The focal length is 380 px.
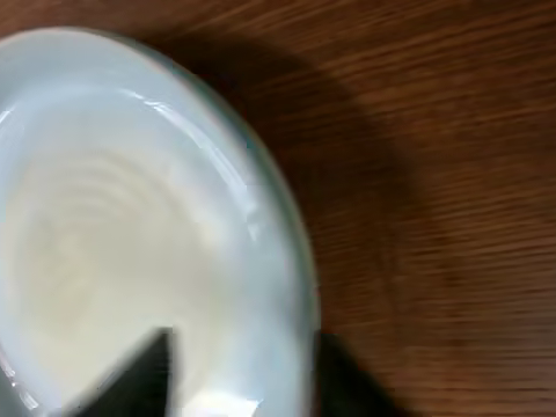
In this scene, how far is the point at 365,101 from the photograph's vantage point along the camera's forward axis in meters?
0.123

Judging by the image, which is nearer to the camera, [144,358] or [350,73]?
[144,358]

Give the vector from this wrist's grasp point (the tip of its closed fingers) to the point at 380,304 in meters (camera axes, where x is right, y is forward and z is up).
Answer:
(0.044, 0.038, 0.002)

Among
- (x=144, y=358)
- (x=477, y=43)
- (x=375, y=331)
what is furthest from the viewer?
(x=375, y=331)

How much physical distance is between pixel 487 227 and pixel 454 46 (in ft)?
0.181

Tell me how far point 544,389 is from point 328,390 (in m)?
0.094

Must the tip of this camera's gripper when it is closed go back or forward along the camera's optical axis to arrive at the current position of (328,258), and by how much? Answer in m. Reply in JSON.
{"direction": "forward", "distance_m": 0.040}

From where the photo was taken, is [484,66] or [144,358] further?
[484,66]

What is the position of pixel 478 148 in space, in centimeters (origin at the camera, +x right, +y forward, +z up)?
(6.0, 11.8, 1.8)

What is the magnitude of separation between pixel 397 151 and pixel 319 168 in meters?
0.025

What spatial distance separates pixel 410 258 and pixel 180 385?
0.100 meters

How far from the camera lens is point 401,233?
0.418 feet

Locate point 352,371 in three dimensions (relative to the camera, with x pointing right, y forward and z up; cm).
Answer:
(1.4, 7.1, -3.0)

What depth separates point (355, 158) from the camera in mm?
127

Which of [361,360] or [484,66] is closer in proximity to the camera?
[484,66]

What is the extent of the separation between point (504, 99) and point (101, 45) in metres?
0.123

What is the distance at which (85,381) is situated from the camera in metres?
0.161

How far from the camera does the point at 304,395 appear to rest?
13.0 cm

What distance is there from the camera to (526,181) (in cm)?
11.7

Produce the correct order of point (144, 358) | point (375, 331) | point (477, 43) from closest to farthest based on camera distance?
point (144, 358) → point (477, 43) → point (375, 331)

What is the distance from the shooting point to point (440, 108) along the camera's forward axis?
0.390 ft

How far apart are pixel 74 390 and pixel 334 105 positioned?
16.6cm

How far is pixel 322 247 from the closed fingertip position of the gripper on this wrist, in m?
0.051

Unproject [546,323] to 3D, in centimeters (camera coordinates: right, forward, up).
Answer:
(8.2, 12.2, -3.5)

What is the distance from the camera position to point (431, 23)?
116 millimetres

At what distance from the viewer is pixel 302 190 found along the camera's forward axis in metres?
0.133

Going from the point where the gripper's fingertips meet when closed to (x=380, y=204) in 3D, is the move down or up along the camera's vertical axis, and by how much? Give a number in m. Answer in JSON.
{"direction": "up", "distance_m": 0.036}
